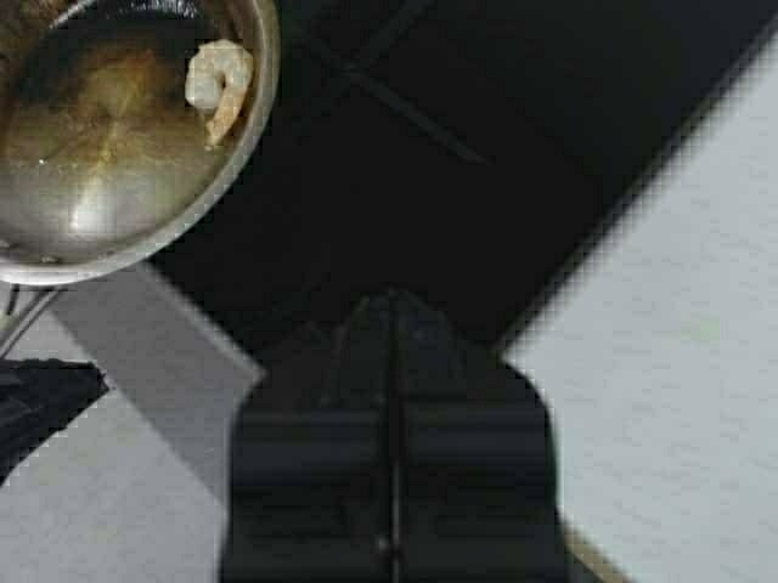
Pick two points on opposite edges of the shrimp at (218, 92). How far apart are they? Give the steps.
True size ≈ 3.2 cm
Edge pixels: (186, 81), (244, 101)
Apparent size = sqrt((244 - 186)^2 + (101 - 81)^2) = 61 px
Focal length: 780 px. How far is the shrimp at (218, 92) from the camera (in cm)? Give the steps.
Depth = focal length * true size / apparent size = 780 * 3.2 / 61 = 40.9 cm
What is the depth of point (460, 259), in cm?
42.8
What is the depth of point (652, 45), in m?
0.444
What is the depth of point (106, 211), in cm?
38.4
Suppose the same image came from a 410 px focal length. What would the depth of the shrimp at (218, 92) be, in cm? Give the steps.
Depth = focal length * true size / apparent size = 410 * 3.2 / 61 = 21.5 cm
